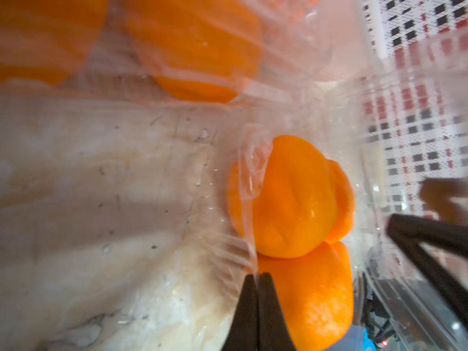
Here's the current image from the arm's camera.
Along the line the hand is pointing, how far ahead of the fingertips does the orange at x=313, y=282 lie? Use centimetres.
1.5 centimetres.
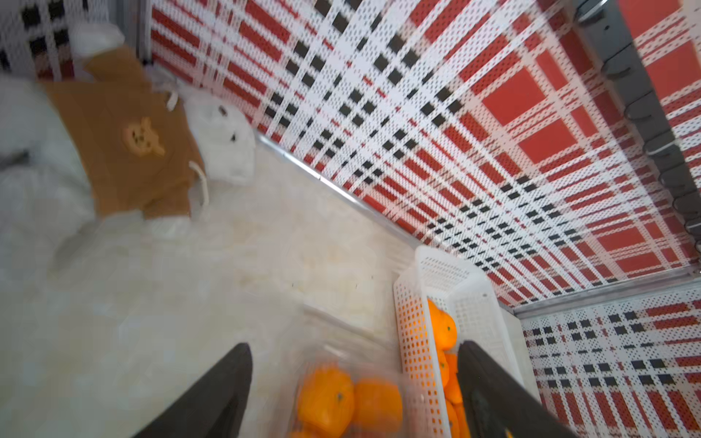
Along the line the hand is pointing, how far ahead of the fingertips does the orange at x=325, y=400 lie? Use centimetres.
10.7 centimetres.
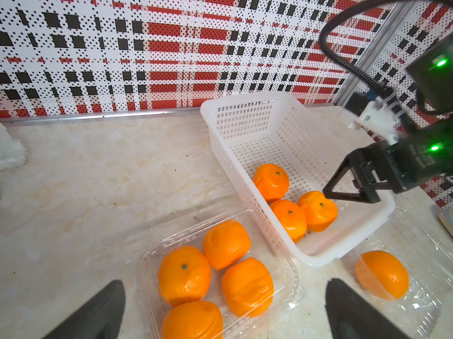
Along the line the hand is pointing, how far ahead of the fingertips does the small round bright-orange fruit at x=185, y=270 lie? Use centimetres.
12.9 centimetres.
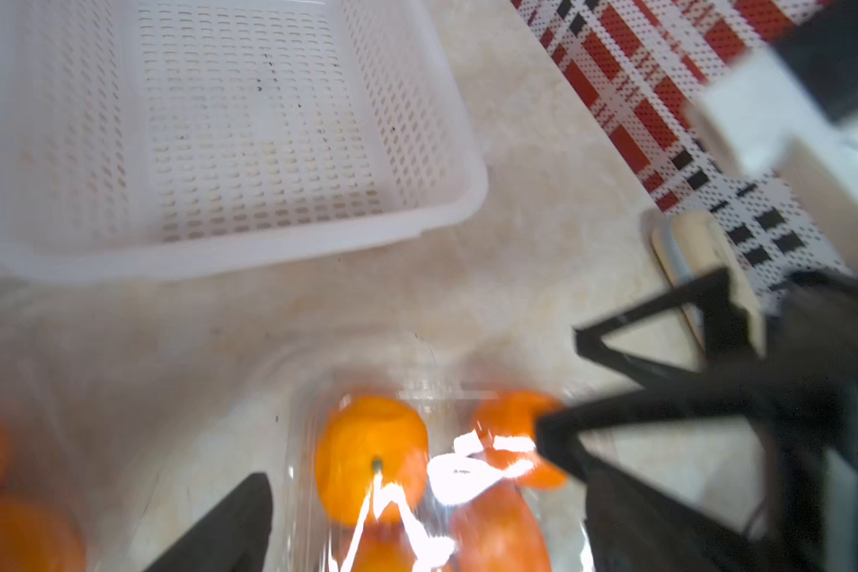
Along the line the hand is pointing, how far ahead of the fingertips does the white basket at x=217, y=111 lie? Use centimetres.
28.9 centimetres.
